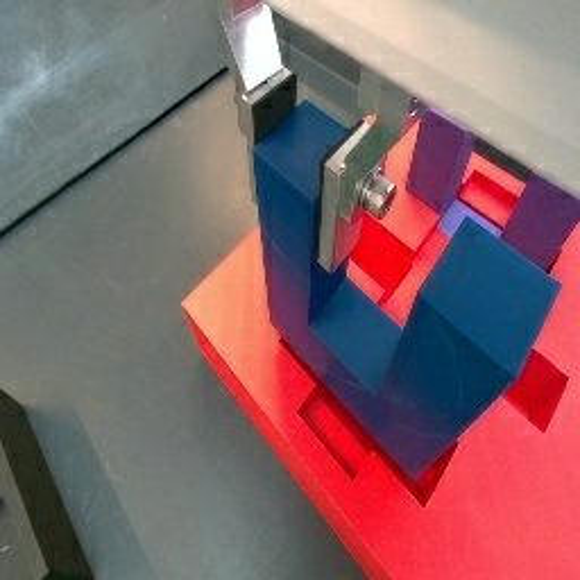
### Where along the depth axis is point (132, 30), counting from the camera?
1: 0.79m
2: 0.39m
2

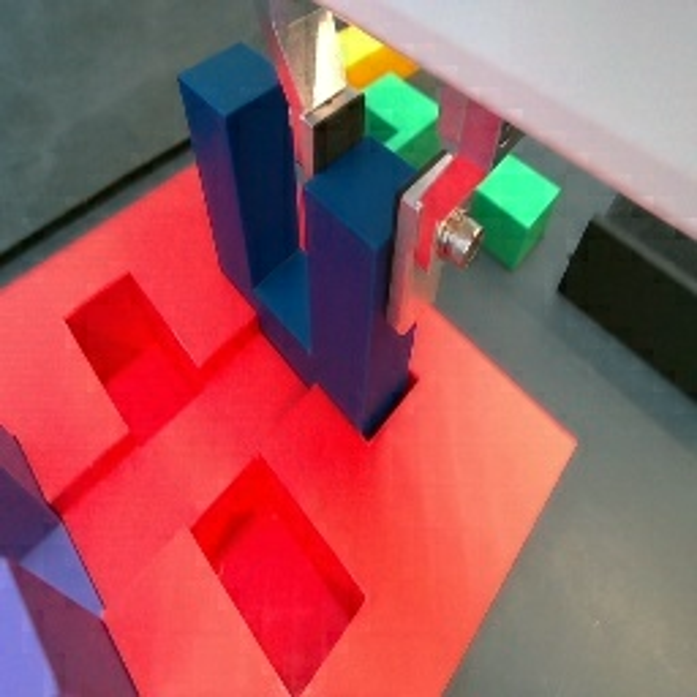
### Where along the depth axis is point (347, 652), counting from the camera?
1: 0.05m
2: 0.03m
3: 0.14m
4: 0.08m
3

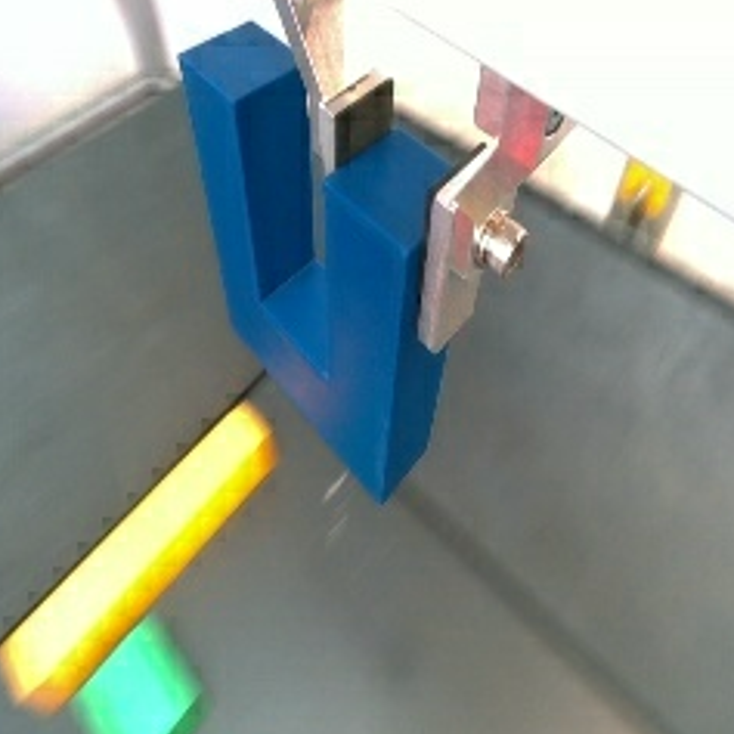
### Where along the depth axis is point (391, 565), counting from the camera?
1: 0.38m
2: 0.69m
1

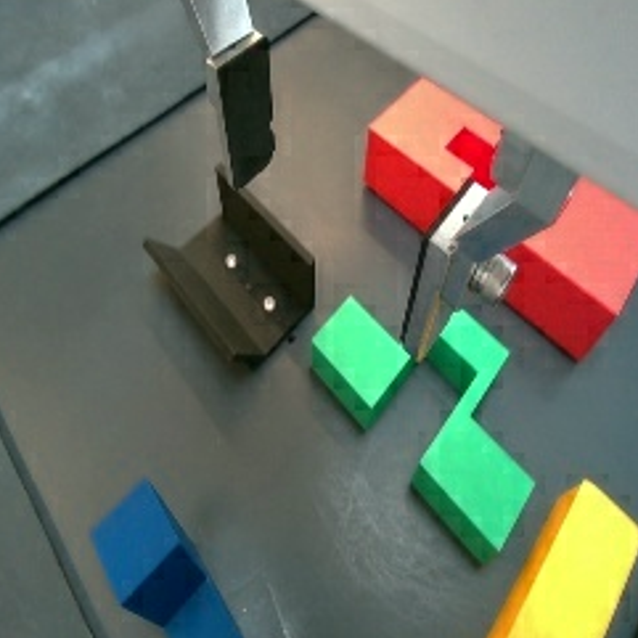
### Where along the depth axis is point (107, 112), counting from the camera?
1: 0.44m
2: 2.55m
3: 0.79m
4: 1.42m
1

